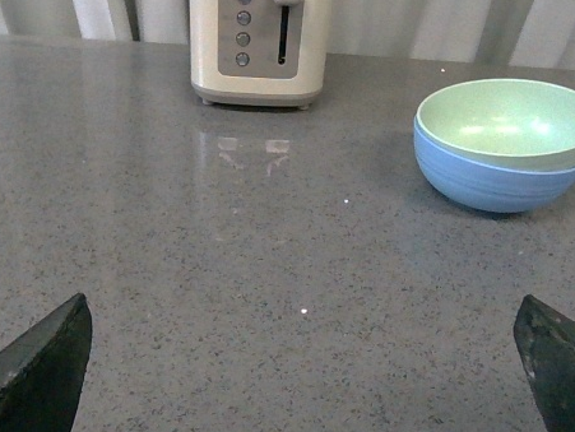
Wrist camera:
The point at (397, 323) lies at roughly 313 mm from the camera.
The point at (356, 354) lies at roughly 288 mm from the camera.
The point at (487, 277) lies at roughly 358 mm from the camera.
The point at (327, 240) lies at roughly 383 mm from the camera.
The point at (55, 18) lies at roughly 770 mm from the camera.
The point at (411, 377) lies at roughly 277 mm from the camera.
From where the picture was taken, the point at (306, 154) is about 501 mm away.
